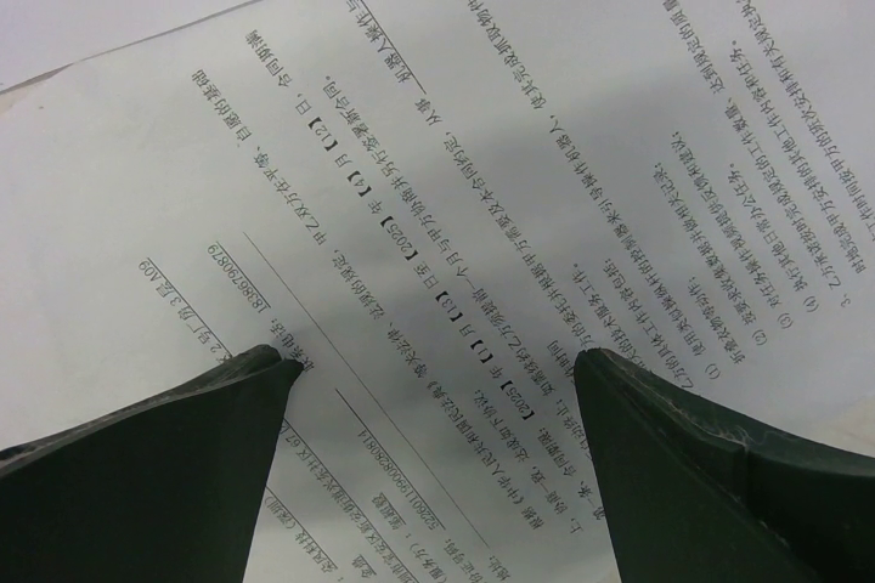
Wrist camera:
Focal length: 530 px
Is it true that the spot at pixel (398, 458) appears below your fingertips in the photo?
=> Yes.
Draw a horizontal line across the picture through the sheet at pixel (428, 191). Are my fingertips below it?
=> Yes.
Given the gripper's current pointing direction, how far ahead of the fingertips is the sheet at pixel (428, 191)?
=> Estimated 1.3 inches.
